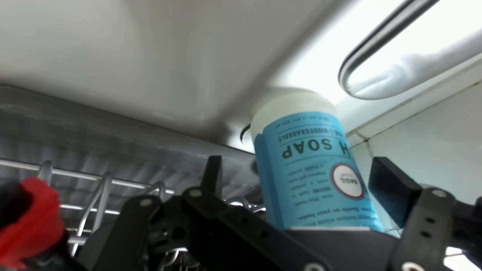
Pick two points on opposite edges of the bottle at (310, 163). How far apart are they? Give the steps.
Physical size ≈ 5.5 cm
Endpoints: (259, 173), (352, 155)
Apparent size = √((352 − 259)² + (173 − 155)²) = 95 px
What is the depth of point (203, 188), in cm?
11.9
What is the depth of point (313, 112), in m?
0.17
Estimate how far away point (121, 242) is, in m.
0.09
